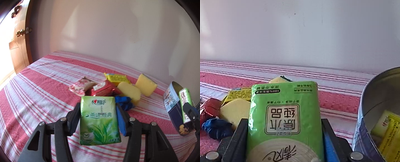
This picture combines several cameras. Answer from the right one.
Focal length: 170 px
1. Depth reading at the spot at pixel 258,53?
Roughly 47.7 centimeters
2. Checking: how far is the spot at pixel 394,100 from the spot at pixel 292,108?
Roughly 22.5 centimeters
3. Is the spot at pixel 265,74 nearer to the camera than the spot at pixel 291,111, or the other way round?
The spot at pixel 291,111
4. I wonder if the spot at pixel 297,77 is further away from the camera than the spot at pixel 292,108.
Yes
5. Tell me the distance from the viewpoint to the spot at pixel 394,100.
Roughly 25.8 centimeters
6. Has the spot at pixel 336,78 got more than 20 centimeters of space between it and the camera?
Yes
